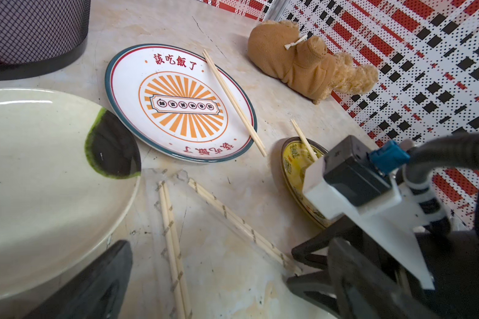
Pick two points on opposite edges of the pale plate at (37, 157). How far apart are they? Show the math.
Physical span: about 14.8 cm
Edges: (36, 88), (36, 285)
Span in the image = 285 - 88 = 197 px
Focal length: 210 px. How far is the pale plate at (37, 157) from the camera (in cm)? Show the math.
Depth = focal length * physical span / span in the image = 210 * 14.8 / 197 = 15.8 cm
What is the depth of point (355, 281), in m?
0.075
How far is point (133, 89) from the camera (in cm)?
25.2
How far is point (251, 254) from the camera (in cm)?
20.4
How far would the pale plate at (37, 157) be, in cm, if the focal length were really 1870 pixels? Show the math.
Depth = focal length * physical span / span in the image = 1870 * 14.8 / 197 = 140.5 cm
